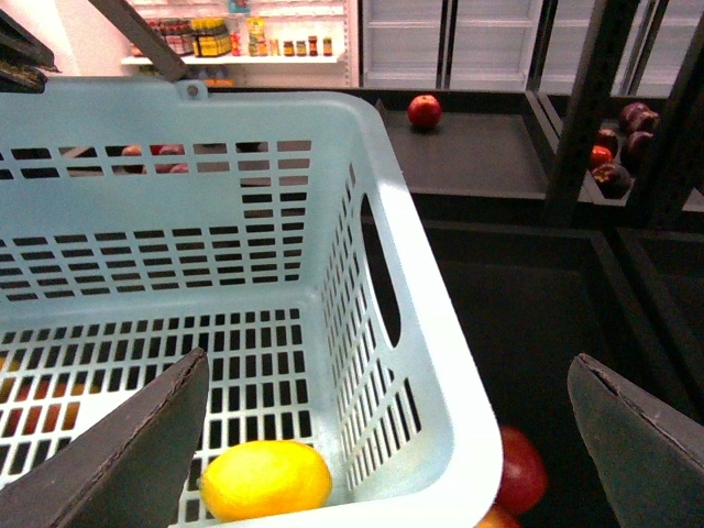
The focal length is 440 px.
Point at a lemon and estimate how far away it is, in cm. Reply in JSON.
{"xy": [265, 480], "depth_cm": 25.7}
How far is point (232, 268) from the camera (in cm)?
39.6
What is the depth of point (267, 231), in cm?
36.8
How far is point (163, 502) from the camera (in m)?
0.08
